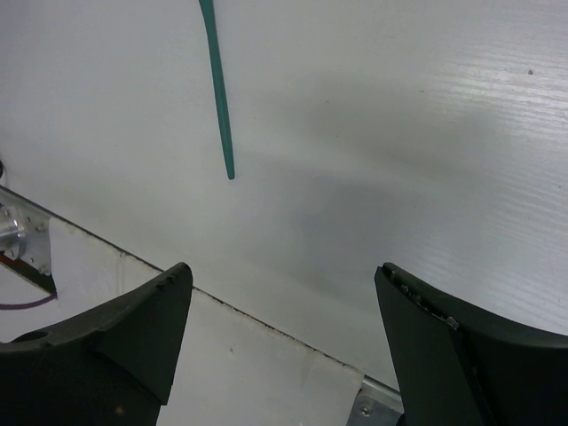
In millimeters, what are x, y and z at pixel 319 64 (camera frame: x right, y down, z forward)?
(21, -103, 236)

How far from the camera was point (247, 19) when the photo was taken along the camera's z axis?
0.825 feet

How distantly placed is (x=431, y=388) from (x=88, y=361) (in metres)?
0.085

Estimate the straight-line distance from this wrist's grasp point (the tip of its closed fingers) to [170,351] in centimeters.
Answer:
5.4

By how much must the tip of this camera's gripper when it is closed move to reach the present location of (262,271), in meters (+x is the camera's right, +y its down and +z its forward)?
(-0.021, 0.025, 0.153)

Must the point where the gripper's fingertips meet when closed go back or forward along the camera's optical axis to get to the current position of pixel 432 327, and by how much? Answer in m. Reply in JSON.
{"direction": "back", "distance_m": 0.056}

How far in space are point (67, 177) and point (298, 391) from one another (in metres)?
0.344

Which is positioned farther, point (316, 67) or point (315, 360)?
point (315, 360)

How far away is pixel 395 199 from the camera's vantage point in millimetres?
235

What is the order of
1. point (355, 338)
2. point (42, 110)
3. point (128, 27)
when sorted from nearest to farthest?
point (355, 338), point (128, 27), point (42, 110)

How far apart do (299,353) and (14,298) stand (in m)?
0.497

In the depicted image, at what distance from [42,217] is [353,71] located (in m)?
0.417

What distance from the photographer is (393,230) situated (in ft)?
0.788

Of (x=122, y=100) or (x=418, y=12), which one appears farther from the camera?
(x=122, y=100)

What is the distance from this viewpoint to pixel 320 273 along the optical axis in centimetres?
27.6

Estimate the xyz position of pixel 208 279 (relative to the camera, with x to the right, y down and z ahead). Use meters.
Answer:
(-0.077, 0.061, 0.335)

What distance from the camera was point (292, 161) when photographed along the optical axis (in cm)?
26.3

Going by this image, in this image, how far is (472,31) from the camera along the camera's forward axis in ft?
0.632

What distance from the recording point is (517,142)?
0.641 feet

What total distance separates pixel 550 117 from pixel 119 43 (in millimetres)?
337

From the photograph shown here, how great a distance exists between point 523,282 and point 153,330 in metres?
0.213

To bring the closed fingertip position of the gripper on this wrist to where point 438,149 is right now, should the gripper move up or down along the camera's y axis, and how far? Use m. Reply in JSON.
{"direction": "up", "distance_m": 0.064}

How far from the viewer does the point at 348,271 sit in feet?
0.866

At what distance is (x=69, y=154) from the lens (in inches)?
15.24

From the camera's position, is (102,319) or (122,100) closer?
(102,319)

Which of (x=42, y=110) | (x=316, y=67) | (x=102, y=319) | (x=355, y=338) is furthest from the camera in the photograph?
(x=42, y=110)

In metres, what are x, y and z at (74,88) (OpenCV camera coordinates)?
(-0.221, -0.131, 0.357)
